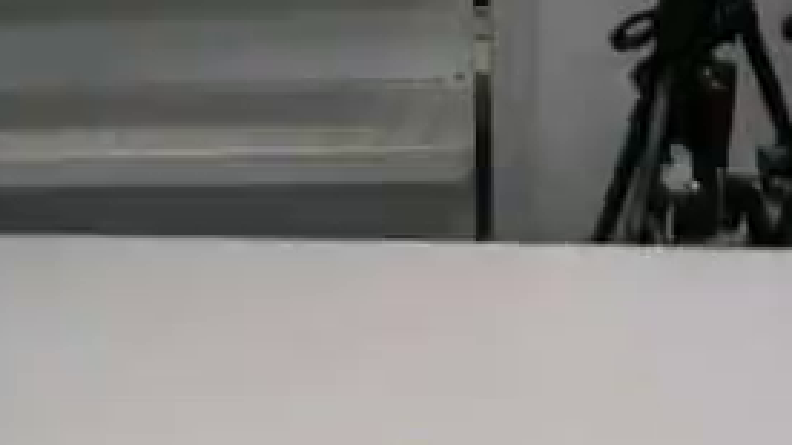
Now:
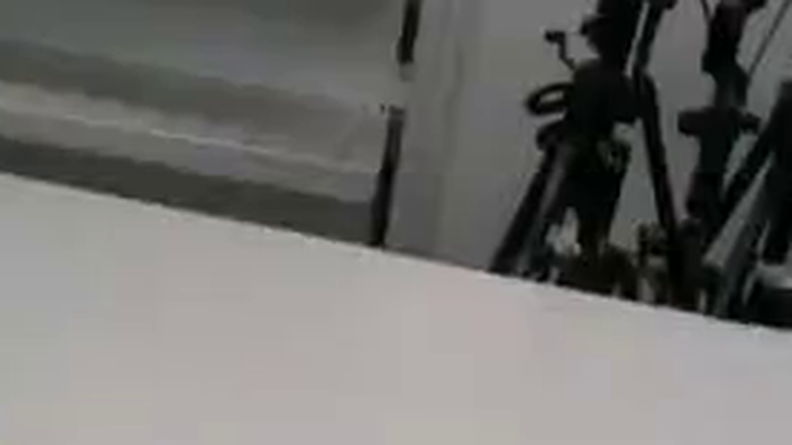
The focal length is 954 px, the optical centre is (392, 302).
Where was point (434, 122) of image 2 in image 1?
[521, 79]
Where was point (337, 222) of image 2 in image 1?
[434, 206]
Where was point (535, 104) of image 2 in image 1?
[620, 39]
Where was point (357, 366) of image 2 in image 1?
[509, 383]
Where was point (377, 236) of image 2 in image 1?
[480, 211]
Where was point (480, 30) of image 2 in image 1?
out of view
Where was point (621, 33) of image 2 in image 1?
out of view
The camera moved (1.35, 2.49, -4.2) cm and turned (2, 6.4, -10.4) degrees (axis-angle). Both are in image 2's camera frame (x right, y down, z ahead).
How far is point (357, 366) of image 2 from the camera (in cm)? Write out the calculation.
Same point in image 1: (509, 383)
Lens distortion: small
With the camera's turn undone = (509, 383) rotated by (-2, -6.4, 10.4) degrees = (383, 426)
Shift in y = 426 - 366 = 60 px
Pixels from centre = 426 - 302 = 124 px
Depth = (focal length * move down - pixels from centre * move ahead) / shift = (954 * 2.49 - 124 * (-4.2)) / 60 = (2375.46 - (-520.8)) / 60 = 2896.26 / 60 = 48.3 cm
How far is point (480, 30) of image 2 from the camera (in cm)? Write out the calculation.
Same point in image 1: out of view, so can't triangulate
Estimated depth ≈ 152.5 cm
